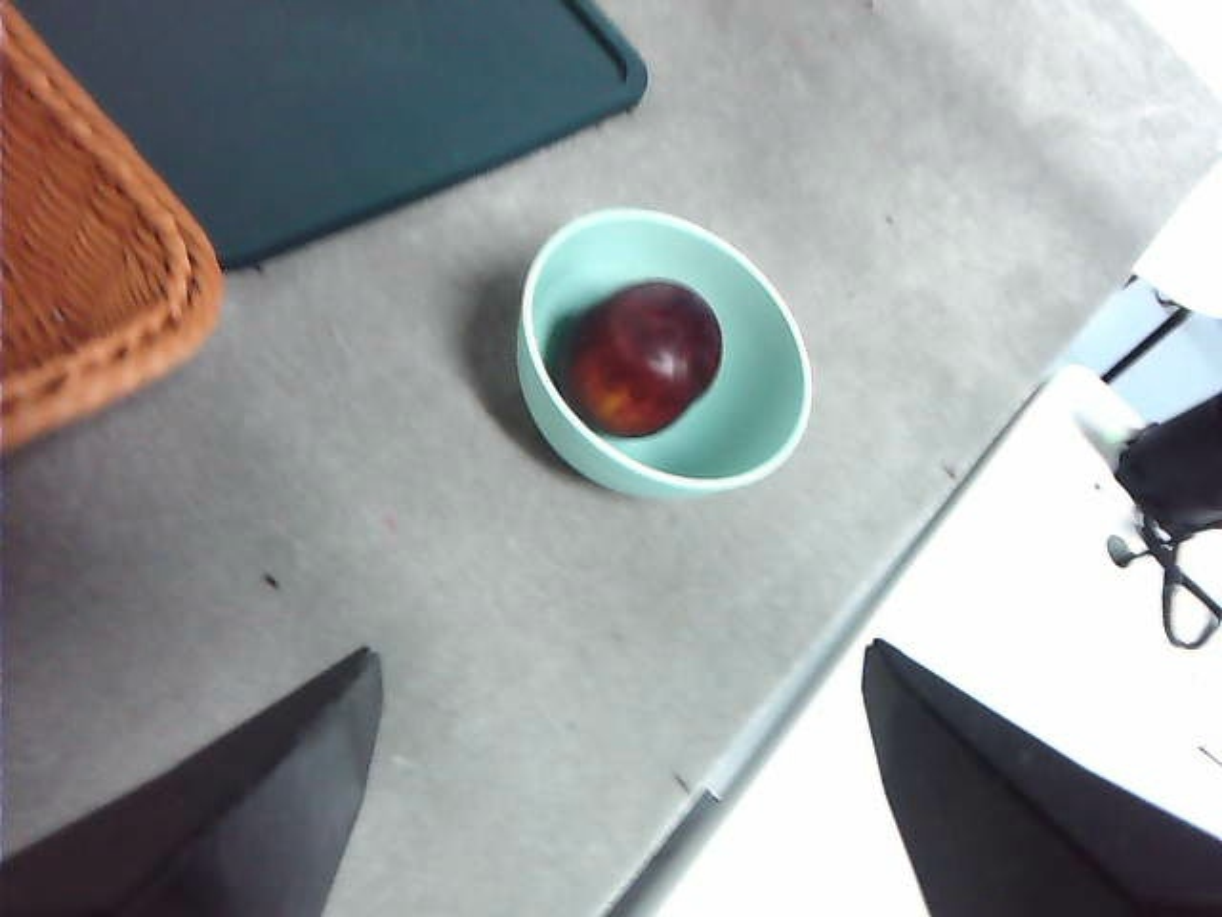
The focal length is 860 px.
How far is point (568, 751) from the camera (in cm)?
30.3
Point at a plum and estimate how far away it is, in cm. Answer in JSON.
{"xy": [646, 356], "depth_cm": 32.3}
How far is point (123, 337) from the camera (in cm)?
23.6
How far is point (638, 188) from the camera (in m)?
0.434
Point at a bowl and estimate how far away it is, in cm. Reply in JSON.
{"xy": [755, 449], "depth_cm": 34.1}
